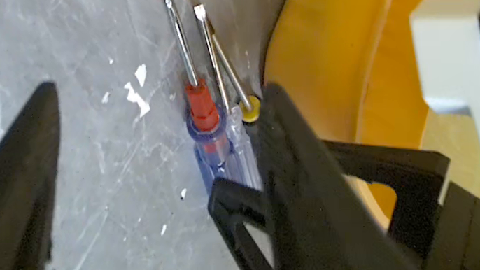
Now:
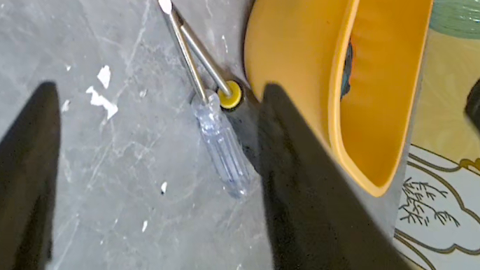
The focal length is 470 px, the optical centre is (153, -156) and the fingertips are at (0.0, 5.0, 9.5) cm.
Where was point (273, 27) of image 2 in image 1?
[295, 46]
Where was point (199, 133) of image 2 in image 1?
[220, 143]
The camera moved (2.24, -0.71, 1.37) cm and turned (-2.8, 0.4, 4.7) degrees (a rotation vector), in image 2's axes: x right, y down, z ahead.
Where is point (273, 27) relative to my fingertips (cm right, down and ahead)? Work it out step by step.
In image 1: (295, 46)
Lens distortion: small
With the camera's turn undone = (295, 46) rotated by (2.8, -0.4, -4.7) degrees = (304, 7)
Parallax in x = 304 - 273 = 31 px
Pixels from centre = 304 - 153 = 151 px
Depth = (focal length * move right - pixels from centre * move ahead) / parallax = (470 * 2.24 - 151 * 1.37) / 31 = (1052.8 - 206.87) / 31 = 845.93 / 31 = 27.3 cm
Right of the camera ≈ 7.0 cm
Down from the camera ≈ 9.9 cm
Offset = (right, down, depth) - fingertips = (7.0, 9.9, 27.3) - (0.0, 5.0, 9.5) = (7.0, 4.9, 17.8) cm
Would the fingertips close on that exact spot? no
